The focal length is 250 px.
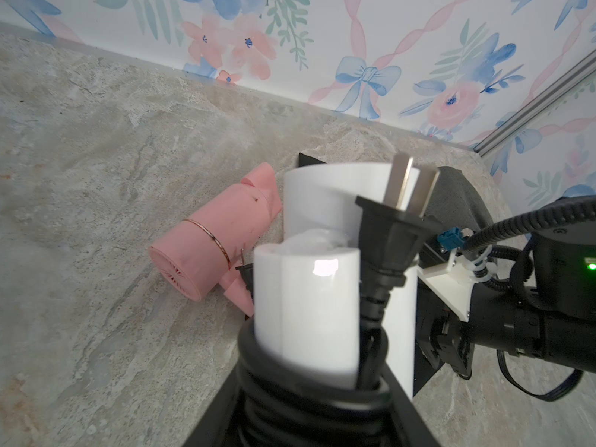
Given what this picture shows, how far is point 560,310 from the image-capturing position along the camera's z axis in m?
0.166

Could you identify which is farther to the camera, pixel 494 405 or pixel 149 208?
pixel 494 405

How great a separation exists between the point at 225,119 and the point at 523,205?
813mm

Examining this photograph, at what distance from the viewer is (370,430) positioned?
5.9 centimetres

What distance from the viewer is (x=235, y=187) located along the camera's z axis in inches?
11.12

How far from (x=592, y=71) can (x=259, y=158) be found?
2.622ft

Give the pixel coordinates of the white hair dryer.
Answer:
[306, 302]

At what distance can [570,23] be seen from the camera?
1.582 feet

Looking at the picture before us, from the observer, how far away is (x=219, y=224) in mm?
247

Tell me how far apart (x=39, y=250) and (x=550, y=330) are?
0.432 m

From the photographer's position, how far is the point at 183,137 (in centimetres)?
35.6

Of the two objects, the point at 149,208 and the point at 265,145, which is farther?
the point at 265,145

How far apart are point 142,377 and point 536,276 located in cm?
32.3

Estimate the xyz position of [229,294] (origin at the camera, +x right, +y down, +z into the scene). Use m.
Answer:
(-0.068, 0.066, 0.252)

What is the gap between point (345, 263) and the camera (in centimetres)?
6.5

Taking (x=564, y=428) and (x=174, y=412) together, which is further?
(x=564, y=428)

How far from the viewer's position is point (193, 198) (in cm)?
32.1

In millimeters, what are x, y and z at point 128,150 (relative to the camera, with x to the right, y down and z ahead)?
(-207, -84, 318)
